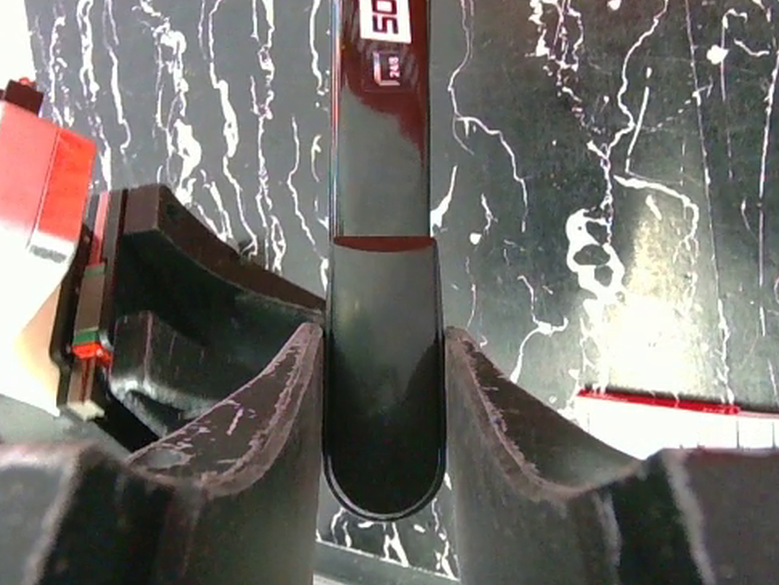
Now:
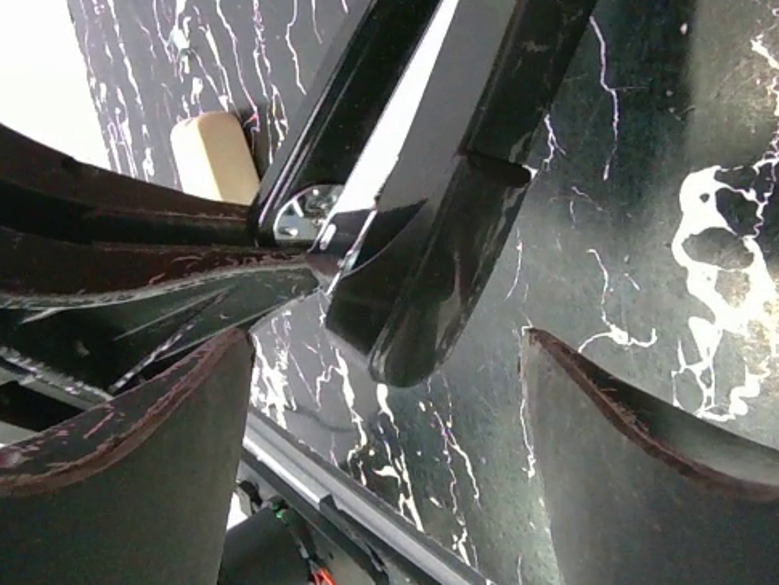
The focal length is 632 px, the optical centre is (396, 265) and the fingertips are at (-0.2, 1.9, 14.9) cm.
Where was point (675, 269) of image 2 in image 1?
[570, 274]
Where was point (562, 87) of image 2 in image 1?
[491, 184]
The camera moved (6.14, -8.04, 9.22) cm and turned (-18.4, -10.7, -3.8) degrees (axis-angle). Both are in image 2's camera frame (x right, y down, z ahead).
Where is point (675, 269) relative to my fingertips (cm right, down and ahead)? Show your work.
Match in image 1: (570, 274)
Lens distortion: small
Without the rotation = (570, 274) rotated by (18.4, 10.7, 3.8) degrees = (725, 75)
Parallax in y = 75 − 269 = -194 px
Pixels from centre = 75 − 265 = -190 px
Depth = (focal length × move down − pixels from centre × move ahead) / parallax = (632 × (-8.04) − (-190) × 9.22) / (-194) = (-5081.28 − (-1751.8)) / (-194) = -3329.48 / (-194) = 17.2 cm
Right of the camera = (x − centre x) × depth / focal length = (675 − 396) × 17.2 / 632 = 7.6 cm
Down from the camera = (y − centre y) × depth / focal length = (269 − 265) × 17.2 / 632 = 0.1 cm
From the fingertips = (right, down, depth) − fingertips = (7.6, 0.1, 17.2) − (-0.2, 1.9, 14.9) = (7.8, -1.8, 2.3) cm
Between the fingers? no
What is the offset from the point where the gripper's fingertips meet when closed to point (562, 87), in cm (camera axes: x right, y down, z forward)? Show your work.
Match in image 1: (491, 184)
Lens distortion: small
Without the rotation = (491, 184) rotated by (18.4, 10.7, 3.8) degrees = (648, -38)
Parallax in y = -38 − 87 = -125 px
Pixels from centre = -38 − 265 = -303 px
Depth = (focal length × move down − pixels from centre × move ahead) / parallax = (632 × (-8.04) − (-303) × 9.22) / (-125) = (-5081.28 − (-2793.66)) / (-125) = -2287.62 / (-125) = 18.3 cm
Right of the camera = (x − centre x) × depth / focal length = (562 − 396) × 18.3 / 632 = 4.8 cm
Down from the camera = (y − centre y) × depth / focal length = (87 − 265) × 18.3 / 632 = -5.2 cm
From the fingertips = (right, down, depth) − fingertips = (4.8, -5.2, 18.3) − (-0.2, 1.9, 14.9) = (5.0, -7.1, 3.4) cm
Between the fingers? no
